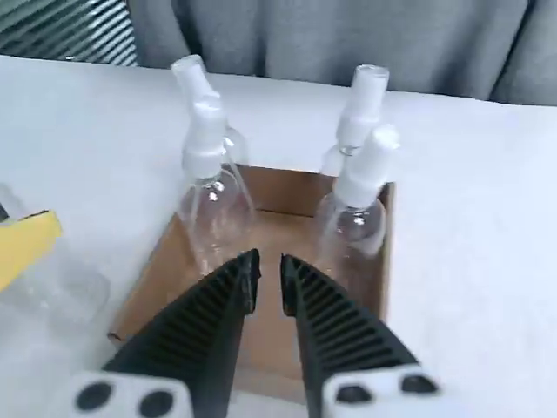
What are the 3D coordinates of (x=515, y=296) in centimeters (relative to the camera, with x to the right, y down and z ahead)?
(17.0, 6.5, 29.3)

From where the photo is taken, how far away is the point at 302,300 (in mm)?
106

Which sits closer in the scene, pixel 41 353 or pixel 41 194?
pixel 41 353

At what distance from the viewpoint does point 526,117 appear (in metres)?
0.454

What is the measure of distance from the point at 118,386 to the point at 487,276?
0.298 metres

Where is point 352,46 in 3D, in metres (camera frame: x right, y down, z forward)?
(0.077, -0.190, 0.460)

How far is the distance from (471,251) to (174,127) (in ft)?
1.091

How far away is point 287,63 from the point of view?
0.489m

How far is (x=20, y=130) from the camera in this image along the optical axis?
453 millimetres

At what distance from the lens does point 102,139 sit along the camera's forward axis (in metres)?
0.436

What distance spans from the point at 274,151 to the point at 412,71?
199 millimetres

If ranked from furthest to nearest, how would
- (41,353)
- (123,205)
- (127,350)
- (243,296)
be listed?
(123,205)
(41,353)
(243,296)
(127,350)

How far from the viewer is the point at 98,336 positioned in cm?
27.7

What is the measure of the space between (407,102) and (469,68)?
0.257ft

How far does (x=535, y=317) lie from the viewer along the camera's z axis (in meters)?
0.282

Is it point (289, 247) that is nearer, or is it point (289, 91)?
point (289, 247)

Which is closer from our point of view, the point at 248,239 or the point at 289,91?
the point at 248,239

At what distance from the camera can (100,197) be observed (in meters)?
0.372

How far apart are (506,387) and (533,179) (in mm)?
216

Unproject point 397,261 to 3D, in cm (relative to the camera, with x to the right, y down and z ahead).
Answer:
(8.9, 4.2, 31.6)

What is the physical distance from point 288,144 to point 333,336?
0.347 m

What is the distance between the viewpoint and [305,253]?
1.060 feet

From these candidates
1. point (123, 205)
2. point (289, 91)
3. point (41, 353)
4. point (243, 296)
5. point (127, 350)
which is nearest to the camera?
point (127, 350)
